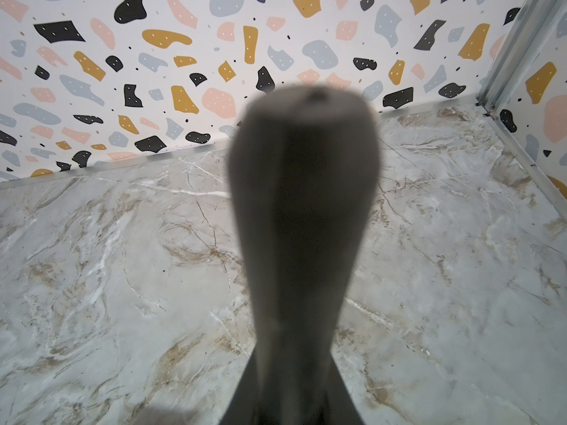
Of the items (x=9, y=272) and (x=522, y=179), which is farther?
(x=9, y=272)

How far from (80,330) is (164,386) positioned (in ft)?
0.486

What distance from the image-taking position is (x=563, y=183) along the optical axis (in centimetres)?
35.0

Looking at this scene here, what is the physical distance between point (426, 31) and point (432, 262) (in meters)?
0.331

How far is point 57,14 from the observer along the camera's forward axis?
1.073ft

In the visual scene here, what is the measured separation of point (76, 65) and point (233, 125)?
24.7 cm

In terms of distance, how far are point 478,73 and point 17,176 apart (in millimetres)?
955

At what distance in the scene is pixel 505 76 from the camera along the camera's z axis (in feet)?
1.296

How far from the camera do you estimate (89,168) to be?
514 mm

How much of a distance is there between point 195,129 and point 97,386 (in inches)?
15.61

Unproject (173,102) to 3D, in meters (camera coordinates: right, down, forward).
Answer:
(-0.198, -0.184, 0.434)

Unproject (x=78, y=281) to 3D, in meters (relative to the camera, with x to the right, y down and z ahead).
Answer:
(-0.304, 0.095, 0.365)

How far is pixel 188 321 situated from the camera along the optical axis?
0.307 metres

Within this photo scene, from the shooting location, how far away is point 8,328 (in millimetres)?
345

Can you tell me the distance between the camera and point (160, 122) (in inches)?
18.24

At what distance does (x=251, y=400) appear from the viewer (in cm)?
6.6

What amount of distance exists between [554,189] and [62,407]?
0.722 meters

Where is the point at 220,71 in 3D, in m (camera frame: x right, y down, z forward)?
(-0.103, -0.217, 0.396)

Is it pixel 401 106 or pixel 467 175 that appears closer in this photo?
pixel 467 175

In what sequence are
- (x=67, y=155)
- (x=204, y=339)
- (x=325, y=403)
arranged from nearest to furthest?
1. (x=325, y=403)
2. (x=204, y=339)
3. (x=67, y=155)

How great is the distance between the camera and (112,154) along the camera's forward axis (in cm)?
51.2

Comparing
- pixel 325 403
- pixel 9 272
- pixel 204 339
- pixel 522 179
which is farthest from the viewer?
pixel 9 272

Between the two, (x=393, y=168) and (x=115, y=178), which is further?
(x=115, y=178)
